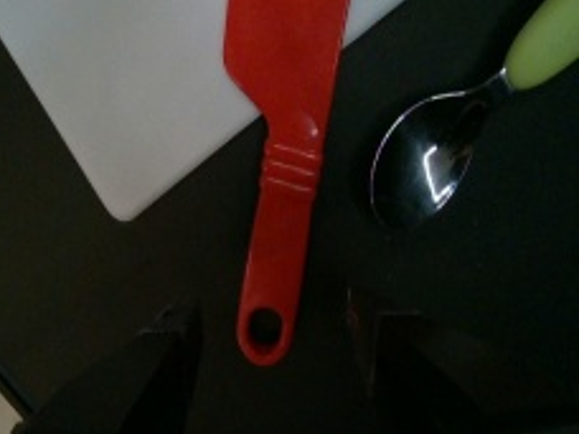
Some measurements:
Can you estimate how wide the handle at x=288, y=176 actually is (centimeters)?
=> approximately 2.0 cm
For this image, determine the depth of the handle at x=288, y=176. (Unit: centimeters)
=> approximately 14.2 cm
